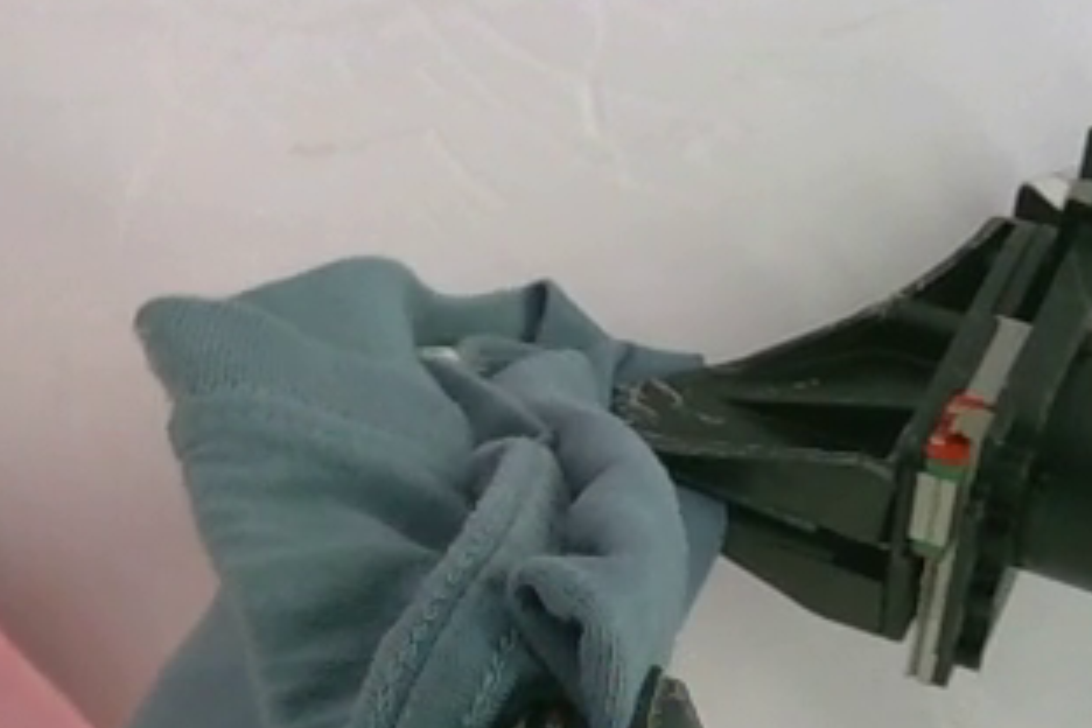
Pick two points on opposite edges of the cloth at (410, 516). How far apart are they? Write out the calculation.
Real size ≈ 4.9 cm
Opposite edges: (223, 574), (645, 446)
Size in pixels = √((645 − 223)² + (574 − 446)²) = 441 px
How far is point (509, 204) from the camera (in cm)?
40.2
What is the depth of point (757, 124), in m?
0.39
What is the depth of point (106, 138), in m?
0.41
